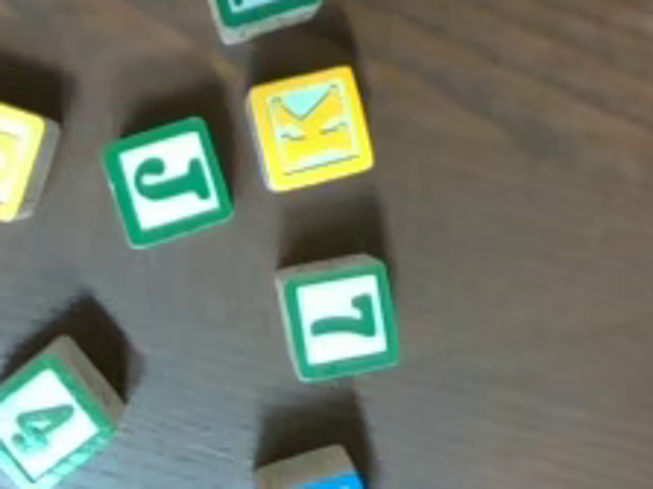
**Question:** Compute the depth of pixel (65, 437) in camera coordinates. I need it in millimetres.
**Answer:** 264

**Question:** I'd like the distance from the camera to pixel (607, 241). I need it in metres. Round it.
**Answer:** 0.31

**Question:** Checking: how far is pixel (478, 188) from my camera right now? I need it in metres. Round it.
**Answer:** 0.30

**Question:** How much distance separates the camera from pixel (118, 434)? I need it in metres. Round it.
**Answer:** 0.30

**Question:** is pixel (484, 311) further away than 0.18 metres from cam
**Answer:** Yes

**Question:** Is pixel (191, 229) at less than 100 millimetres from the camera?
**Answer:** No

